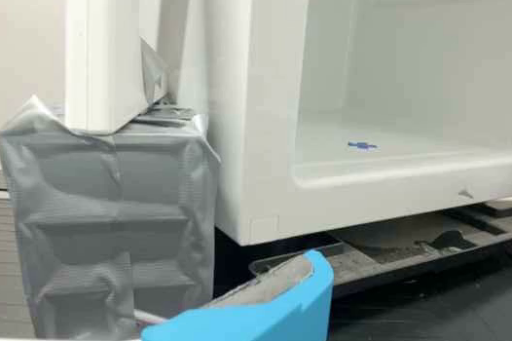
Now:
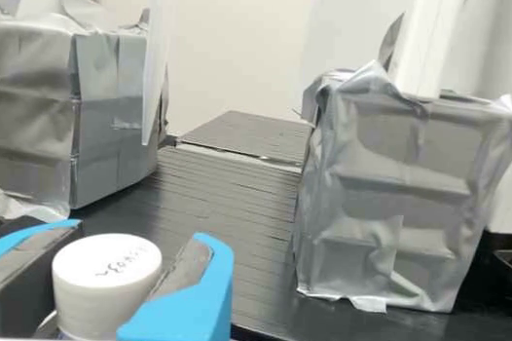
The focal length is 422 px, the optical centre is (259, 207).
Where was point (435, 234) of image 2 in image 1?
[168, 263]
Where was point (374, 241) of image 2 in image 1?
[105, 285]
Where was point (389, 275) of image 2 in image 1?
[133, 315]
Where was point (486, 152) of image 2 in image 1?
[187, 175]
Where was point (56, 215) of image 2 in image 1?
out of view
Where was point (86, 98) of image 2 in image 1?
out of view
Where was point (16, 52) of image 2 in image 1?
out of view
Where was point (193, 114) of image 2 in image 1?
hidden
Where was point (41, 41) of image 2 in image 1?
out of view
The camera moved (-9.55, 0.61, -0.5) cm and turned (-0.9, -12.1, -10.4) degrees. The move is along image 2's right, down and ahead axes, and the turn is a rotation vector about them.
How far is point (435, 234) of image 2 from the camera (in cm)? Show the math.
Same point in image 1: (168, 263)
Lens distortion: small
With the camera's turn undone = (168, 263) rotated by (0.9, 12.1, 10.4) degrees = (250, 246)
Shift in x = 250 - 435 = -185 px
Pixels from centre = 250 - 259 = -9 px
Depth = (focal length * move right - pixels from centre * move ahead) / shift = (422 * (-9.55) - (-9) * (-0.5)) / (-185) = (-4030.1 - 4.5) / (-185) = -4034.6 / (-185) = 21.8 cm
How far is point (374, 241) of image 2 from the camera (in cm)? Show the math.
Same point in image 1: (105, 285)
Lens distortion: small
With the camera's turn undone = (105, 285) rotated by (0.9, 12.1, 10.4) degrees = (190, 255)
Shift in x = 190 - 374 = -184 px
Pixels from centre = 190 - 259 = -69 px
Depth = (focal length * move right - pixels from centre * move ahead) / shift = (422 * (-9.55) - (-69) * (-0.5)) / (-184) = (-4030.1 - 34.5) / (-184) = -4064.6 / (-184) = 22.1 cm
